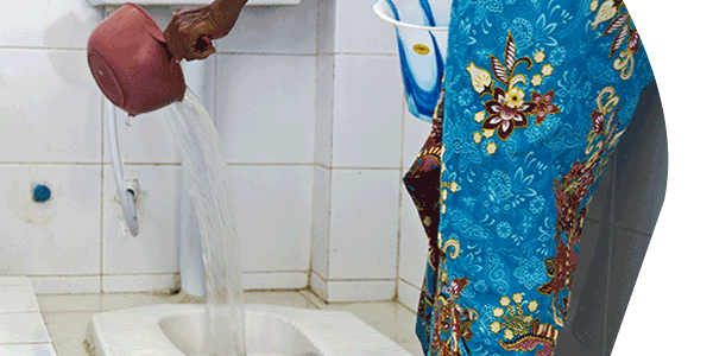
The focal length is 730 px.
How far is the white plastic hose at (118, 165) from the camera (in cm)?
152.6
